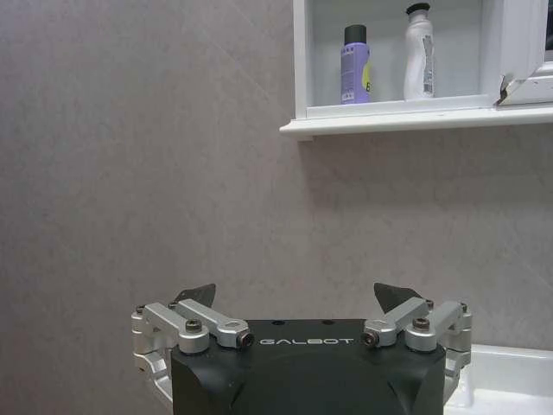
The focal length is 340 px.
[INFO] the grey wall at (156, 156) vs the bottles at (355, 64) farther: The grey wall
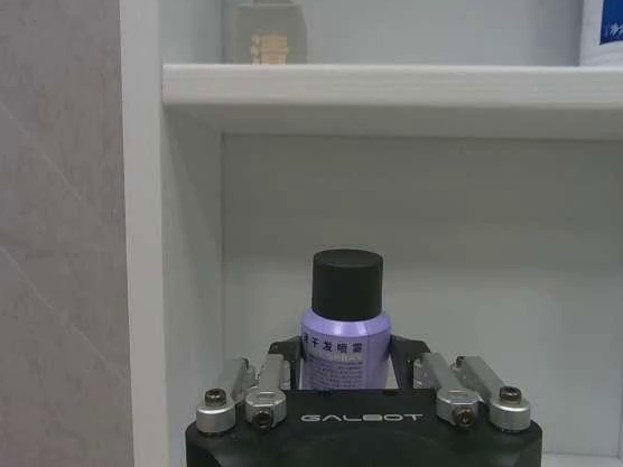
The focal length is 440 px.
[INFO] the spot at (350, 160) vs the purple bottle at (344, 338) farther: The spot at (350, 160)
